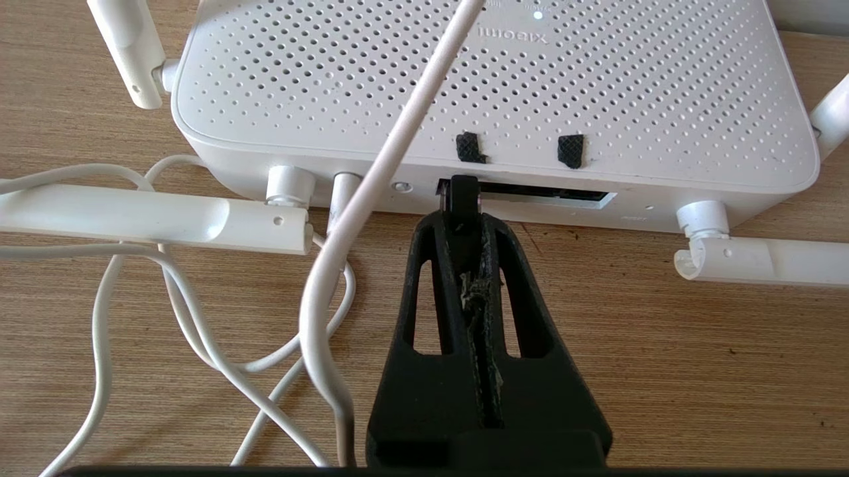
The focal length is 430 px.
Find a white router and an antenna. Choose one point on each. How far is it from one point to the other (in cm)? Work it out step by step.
White router: pixel (617, 106), depth ≈ 14.1 cm
Antenna: pixel (130, 47), depth ≈ 13.5 cm
Gap across the image ≈ 15.7 cm
Depth gap = 14.1 - 13.5 = 0.6 cm
Distance = √(gap across the image² + depth gap²) = √(15.7² + 0.6²) = 15.7 cm
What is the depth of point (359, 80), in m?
0.136
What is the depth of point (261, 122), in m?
0.129
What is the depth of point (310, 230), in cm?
13.6
